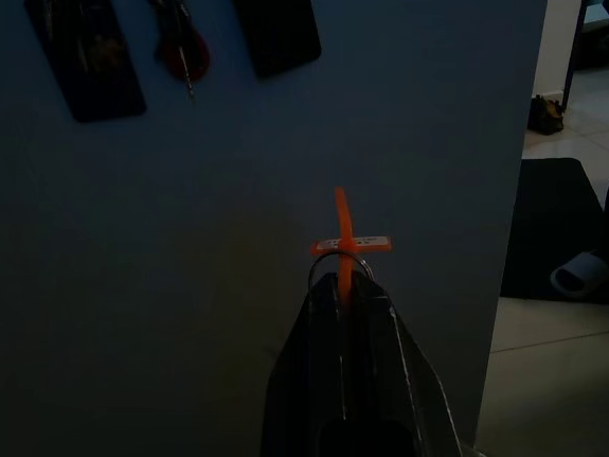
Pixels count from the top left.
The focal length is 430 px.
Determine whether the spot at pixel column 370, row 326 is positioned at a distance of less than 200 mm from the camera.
yes
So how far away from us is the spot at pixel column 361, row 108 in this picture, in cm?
approx. 42.4 cm
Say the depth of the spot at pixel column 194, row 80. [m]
approx. 0.384 m
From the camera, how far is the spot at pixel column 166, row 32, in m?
approx. 0.355 m
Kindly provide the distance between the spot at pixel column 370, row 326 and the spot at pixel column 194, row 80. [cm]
approx. 35.7 cm
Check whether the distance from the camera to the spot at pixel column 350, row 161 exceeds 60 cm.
no
